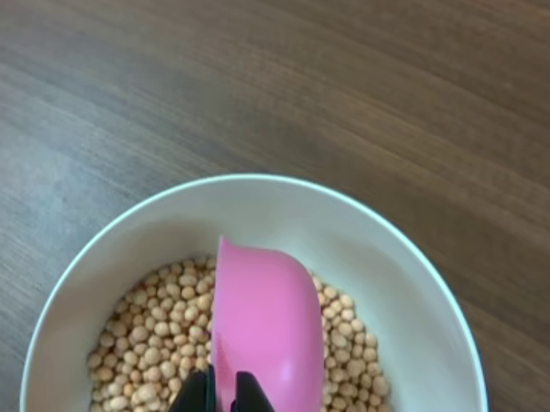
Prompt: Is the spot at pixel x=182, y=395 set back farther from the camera than the spot at pixel x=104, y=263? (Y/N)
Response: N

Prompt: Is the spot at pixel x=313, y=173 less than 10 cm out from the lens? (Y/N)
Response: N

Prompt: I want to know how far the spot at pixel x=103, y=223 is from the camera.
Response: I'd estimate 31.0 cm.

Prompt: The spot at pixel x=187, y=115 is how far from the camera?
Response: Maybe 34.2 cm.

Prompt: Distance from the spot at pixel x=182, y=395 to the spot at pixel x=187, y=115?
Response: About 28.3 cm apart.

Prompt: Say the depth of the spot at pixel x=254, y=402.
Response: It's 7.7 cm away.

Prompt: Give the depth of the spot at pixel x=394, y=35 relative to the camera.
Response: The depth is 37.1 cm.

